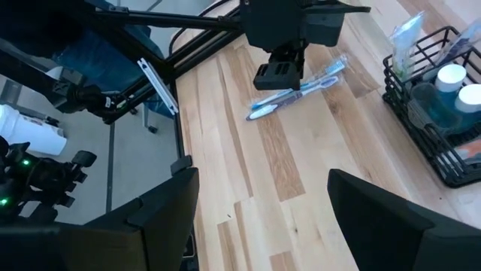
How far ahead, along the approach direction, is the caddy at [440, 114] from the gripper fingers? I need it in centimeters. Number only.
16.1

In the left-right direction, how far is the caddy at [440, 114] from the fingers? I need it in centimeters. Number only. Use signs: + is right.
20.8

